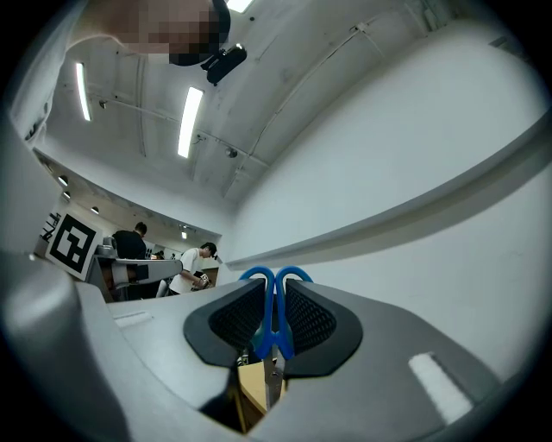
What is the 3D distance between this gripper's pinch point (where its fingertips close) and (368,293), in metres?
0.774

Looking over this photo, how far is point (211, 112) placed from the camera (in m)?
1.490

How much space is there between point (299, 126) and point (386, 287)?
1.942 m

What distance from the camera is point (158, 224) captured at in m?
5.104

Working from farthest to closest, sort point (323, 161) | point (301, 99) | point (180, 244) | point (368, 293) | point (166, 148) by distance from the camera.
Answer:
1. point (180, 244)
2. point (166, 148)
3. point (301, 99)
4. point (323, 161)
5. point (368, 293)

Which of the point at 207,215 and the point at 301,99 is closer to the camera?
the point at 301,99

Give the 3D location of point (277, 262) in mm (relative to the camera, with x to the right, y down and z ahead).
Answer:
(-2, 494, 1342)

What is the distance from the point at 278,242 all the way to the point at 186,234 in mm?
6250

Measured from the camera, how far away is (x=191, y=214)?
2568 millimetres

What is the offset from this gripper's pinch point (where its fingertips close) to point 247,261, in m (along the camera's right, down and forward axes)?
(-0.471, 0.661, 1.847)

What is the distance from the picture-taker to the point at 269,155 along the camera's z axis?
80.47 inches

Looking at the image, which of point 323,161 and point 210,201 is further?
point 210,201

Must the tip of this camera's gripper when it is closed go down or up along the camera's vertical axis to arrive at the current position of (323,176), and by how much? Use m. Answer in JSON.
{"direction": "up", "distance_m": 0.367}

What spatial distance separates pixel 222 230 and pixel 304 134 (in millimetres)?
2538

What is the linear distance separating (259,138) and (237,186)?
1343 mm

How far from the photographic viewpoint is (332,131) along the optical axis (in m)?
1.074

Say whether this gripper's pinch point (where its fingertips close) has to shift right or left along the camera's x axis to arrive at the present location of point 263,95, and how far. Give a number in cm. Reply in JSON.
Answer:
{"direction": "left", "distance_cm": 17.8}

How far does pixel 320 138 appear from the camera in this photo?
1205 millimetres

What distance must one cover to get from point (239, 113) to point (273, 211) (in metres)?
1.521

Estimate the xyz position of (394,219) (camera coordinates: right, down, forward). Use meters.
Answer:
(0.643, 0.022, 0.572)

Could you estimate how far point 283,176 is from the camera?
161.4 centimetres

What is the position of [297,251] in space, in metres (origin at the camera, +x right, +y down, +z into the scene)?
(0.179, 0.327, 1.150)

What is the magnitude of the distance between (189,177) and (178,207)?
32.74 inches

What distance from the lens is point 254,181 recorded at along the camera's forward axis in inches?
101.09

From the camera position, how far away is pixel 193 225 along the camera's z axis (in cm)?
254.4

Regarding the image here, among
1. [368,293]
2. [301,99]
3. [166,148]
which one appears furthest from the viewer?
[166,148]

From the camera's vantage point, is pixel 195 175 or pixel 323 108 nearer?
pixel 323 108
